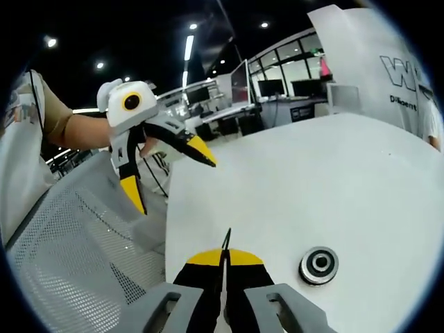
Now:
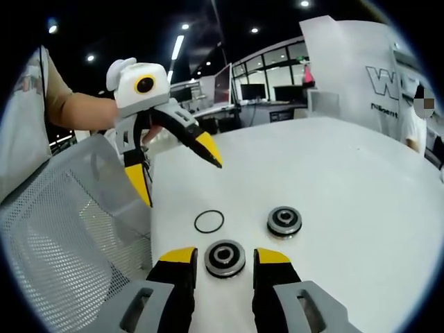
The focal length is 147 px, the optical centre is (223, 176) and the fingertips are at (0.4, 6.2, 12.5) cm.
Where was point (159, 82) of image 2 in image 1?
[144, 98]
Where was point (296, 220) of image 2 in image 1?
[333, 266]
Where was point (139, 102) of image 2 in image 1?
[130, 118]
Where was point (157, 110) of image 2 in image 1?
[148, 123]
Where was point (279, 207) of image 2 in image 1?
[313, 248]
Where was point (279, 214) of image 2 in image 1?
[315, 259]
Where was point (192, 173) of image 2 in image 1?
[206, 181]
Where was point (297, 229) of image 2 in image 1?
[331, 278]
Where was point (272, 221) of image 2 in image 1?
[305, 267]
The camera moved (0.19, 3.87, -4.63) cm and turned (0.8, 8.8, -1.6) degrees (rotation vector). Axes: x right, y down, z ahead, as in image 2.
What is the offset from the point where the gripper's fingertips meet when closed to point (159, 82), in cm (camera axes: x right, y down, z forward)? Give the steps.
Same point in image 1: (144, 98)
Lens distortion: too large to triangulate
Depth ≈ 14.4 cm
Right of the camera ≈ -8.1 cm
Down from the camera ≈ -11.7 cm
From the fingertips = (right, down, depth) − fingertips = (-8.1, -11.7, 14.4) − (0.4, 6.2, 12.5) = (-8.5, -17.9, 1.9) cm
Would closing now pinch that exact spot? no
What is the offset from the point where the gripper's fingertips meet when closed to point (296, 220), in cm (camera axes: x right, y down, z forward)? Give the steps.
Same point in image 1: (333, 266)
Lens distortion: too large to triangulate
Depth ≈ 15.1 cm
Right of the camera ≈ 8.5 cm
Down from the camera ≈ 5.1 cm
From the fingertips = (right, down, depth) − fingertips = (8.5, 5.1, 15.1) − (0.4, 6.2, 12.5) = (8.1, -1.1, 2.6) cm
Would closing now pinch that exact spot? no
